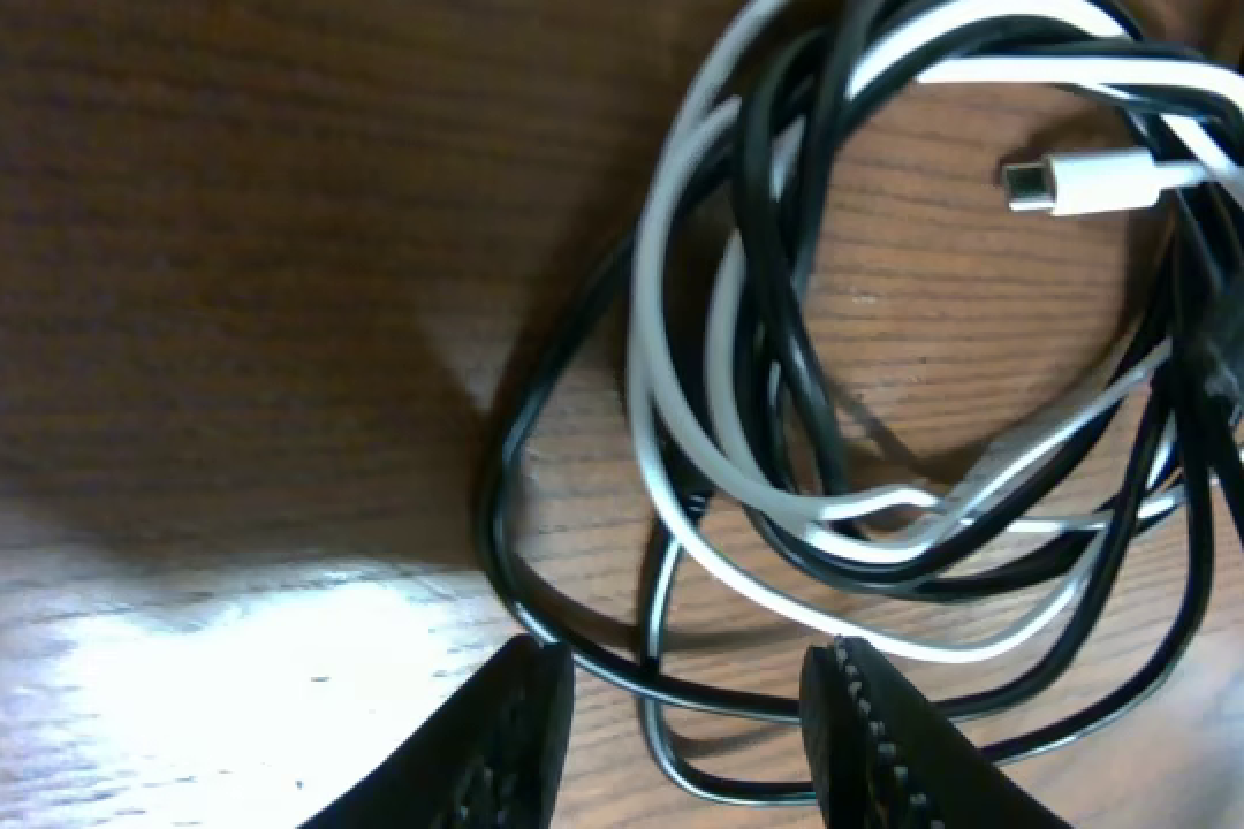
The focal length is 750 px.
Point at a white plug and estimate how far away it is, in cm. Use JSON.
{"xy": [1109, 180], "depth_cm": 12.2}
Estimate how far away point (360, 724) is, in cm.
10.5
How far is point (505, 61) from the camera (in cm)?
8.2
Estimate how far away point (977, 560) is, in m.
0.157
